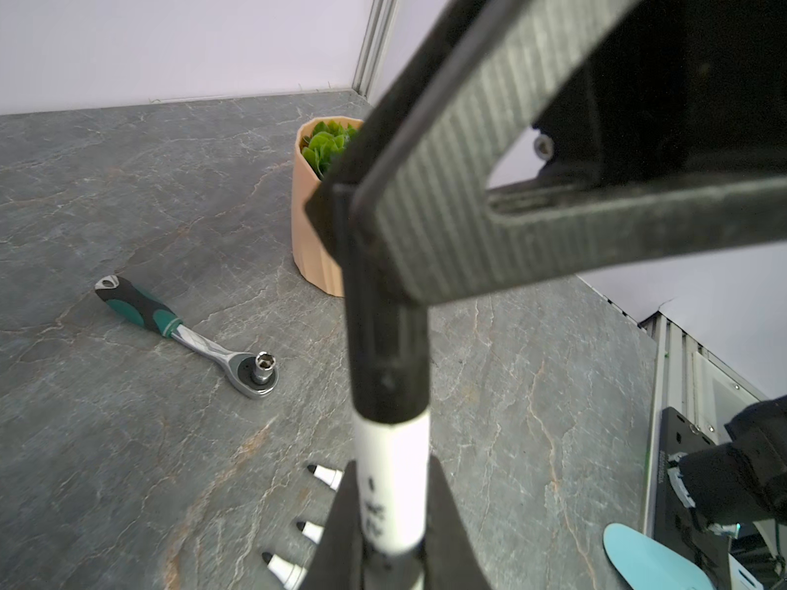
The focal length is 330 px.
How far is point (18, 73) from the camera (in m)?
0.34
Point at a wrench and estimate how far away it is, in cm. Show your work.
Pixel: (249, 369)
Edge pixels: (102, 278), (275, 385)
Size in pixels = sqrt((275 - 102)^2 + (385 - 278)^2) = 203 px
True size: about 15.5 cm
Depth = focal length * true size / size in pixels = 330 * 15.5 / 203 = 25.2 cm
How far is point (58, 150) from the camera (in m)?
0.33
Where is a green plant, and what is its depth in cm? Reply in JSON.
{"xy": [325, 144], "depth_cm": 27.6}
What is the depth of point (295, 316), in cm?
31.7
